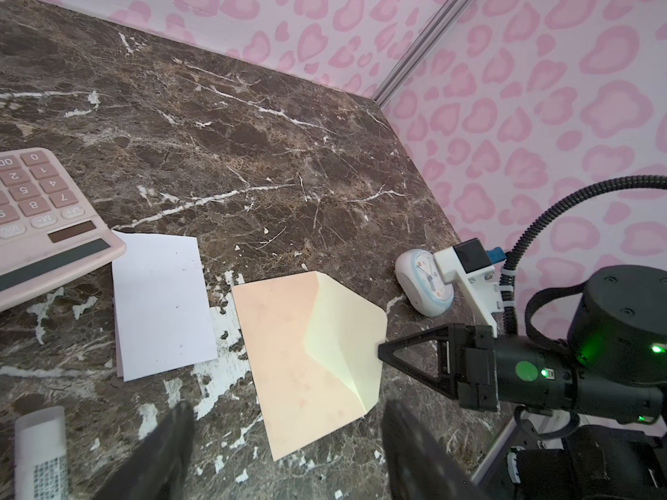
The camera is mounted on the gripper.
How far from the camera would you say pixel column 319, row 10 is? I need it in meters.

0.577

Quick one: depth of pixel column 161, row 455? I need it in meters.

0.065

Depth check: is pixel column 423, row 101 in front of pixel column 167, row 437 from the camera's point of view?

no

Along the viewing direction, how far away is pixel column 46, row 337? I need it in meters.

0.195

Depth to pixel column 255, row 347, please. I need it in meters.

0.298

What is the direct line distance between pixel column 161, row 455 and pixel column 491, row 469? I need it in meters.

0.489

